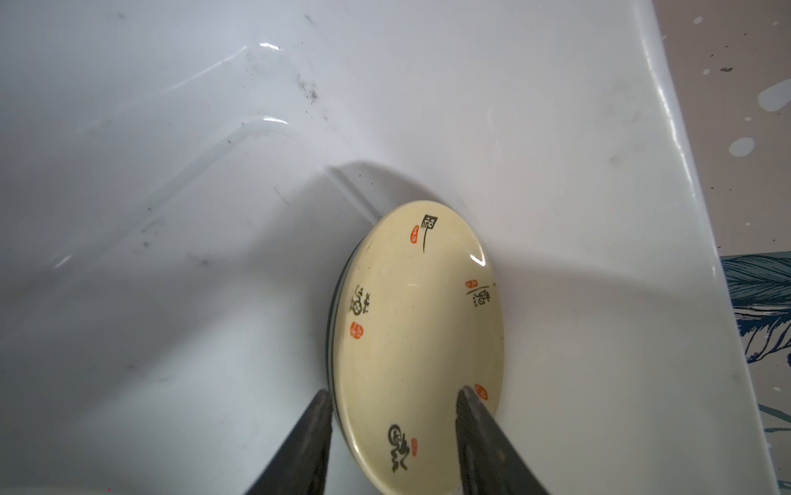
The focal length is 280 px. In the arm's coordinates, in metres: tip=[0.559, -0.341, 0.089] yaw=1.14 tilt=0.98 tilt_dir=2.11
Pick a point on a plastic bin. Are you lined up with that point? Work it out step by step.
Plastic bin: at (600, 215)
Going straight down, the gripper lands at: (331, 385)
Error right in the image ≈ 0.119 m
Error up in the image ≈ 0.080 m
Image right, in the arm's axes = (cos(yaw), sin(yaw)) = (cos(1.14), sin(1.14)) = (0.418, 0.909)
Image up, in the arm's axes = (-sin(yaw), cos(yaw)) = (-0.909, 0.418)
Move = error right · image right + error up · image up = 0.119 · (0.418, 0.909) + 0.080 · (-0.909, 0.418) = (-0.023, 0.142) m
New position = tip + move = (0.559, -0.341) + (-0.023, 0.142) = (0.536, -0.199) m
Distance to move = √((-0.023)² + 0.142²) = 0.144 m
Lined up (within 0.02 m)? 0.144 ≥ 0.02, so no
